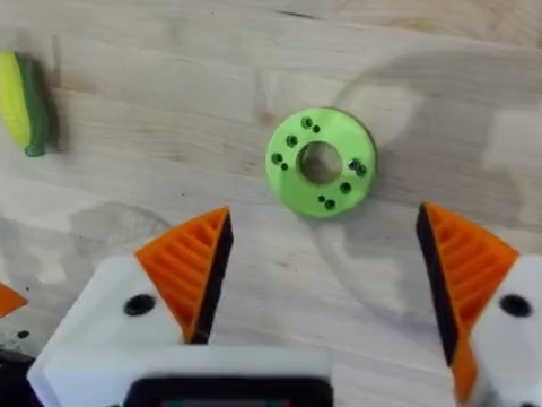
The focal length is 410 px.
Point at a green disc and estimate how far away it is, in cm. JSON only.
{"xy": [318, 162], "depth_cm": 35.0}
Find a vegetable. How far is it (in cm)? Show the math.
Position in the image: (22, 102)
Edges: (9, 51), (41, 155)
Size in the image = sqrt((41 - 9)^2 + (155 - 51)^2) = 109 px
Physical size ≈ 9.1 cm
Distance from the camera = focal length * physical size / size in the image = 410 * 9.1 / 109 = 34.2 cm
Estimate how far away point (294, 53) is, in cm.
33.7
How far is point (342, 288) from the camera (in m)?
0.370
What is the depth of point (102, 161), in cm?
38.4
